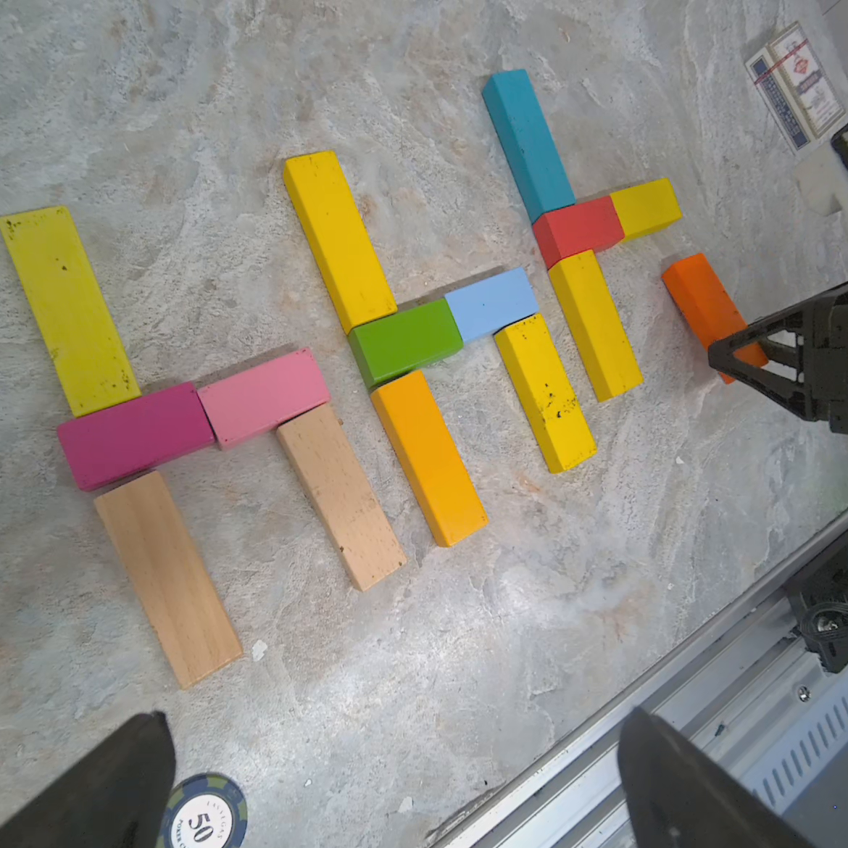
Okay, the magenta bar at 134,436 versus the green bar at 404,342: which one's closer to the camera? The closer one is the magenta bar.
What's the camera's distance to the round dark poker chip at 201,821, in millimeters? Close to 219 mm.
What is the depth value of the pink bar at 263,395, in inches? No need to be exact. It's 10 in away.
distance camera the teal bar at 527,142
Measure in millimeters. Its depth is about 319 mm.
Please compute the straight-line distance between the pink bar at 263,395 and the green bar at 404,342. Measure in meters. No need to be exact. Just about 0.08 m.
